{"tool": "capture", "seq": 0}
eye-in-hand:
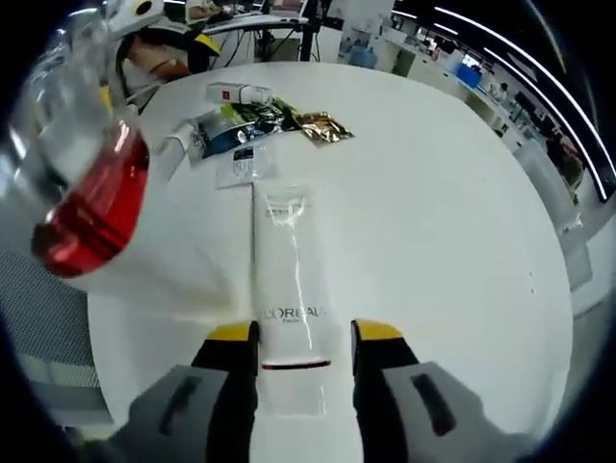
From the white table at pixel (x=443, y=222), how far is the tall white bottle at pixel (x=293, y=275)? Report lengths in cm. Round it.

roughly 18 cm

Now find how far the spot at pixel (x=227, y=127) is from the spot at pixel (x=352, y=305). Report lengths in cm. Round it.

roughly 24 cm

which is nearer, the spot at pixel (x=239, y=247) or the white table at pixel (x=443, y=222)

the spot at pixel (x=239, y=247)

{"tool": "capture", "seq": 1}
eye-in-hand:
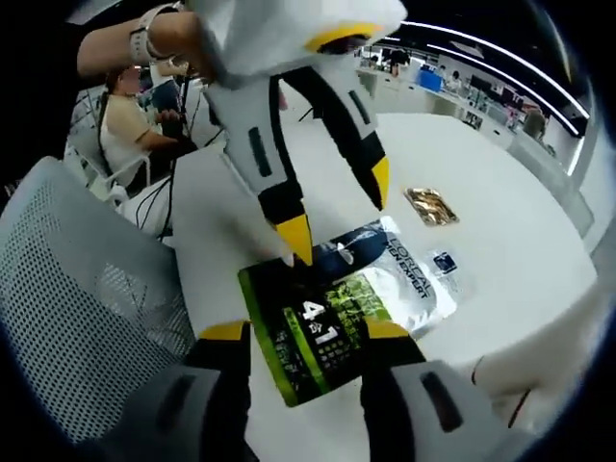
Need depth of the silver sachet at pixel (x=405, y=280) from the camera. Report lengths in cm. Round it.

roughly 15 cm

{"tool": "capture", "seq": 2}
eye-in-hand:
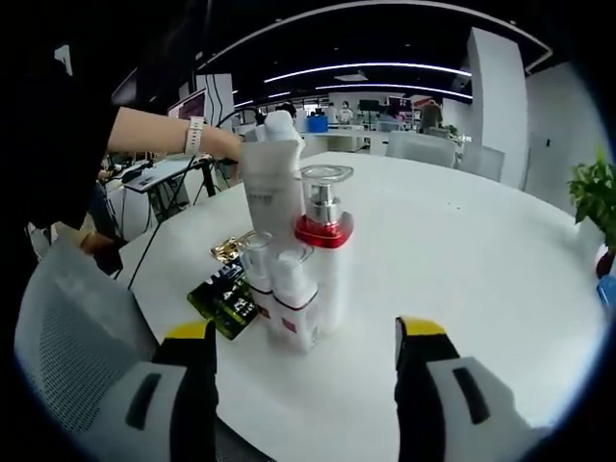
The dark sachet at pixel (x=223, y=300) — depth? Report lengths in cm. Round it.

roughly 24 cm

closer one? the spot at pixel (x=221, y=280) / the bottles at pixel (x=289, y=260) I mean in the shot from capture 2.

the bottles at pixel (x=289, y=260)

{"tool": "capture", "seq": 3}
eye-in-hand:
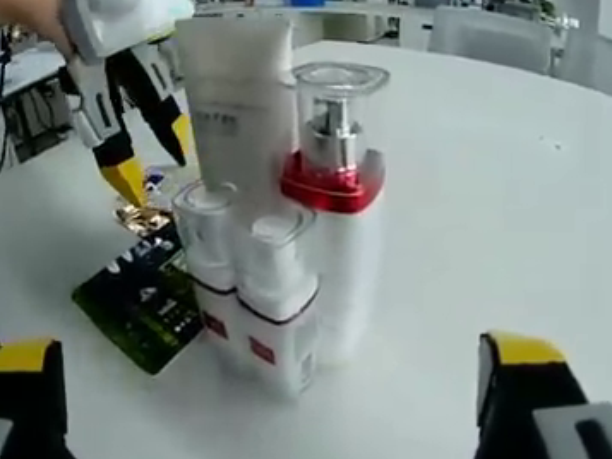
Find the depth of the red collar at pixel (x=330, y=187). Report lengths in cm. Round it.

roughly 13 cm

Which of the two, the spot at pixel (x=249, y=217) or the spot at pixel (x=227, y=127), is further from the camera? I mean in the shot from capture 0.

the spot at pixel (x=227, y=127)

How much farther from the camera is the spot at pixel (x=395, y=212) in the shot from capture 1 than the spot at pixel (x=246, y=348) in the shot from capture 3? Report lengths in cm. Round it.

4 cm

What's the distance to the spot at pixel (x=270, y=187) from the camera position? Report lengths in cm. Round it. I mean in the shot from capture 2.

roughly 15 cm

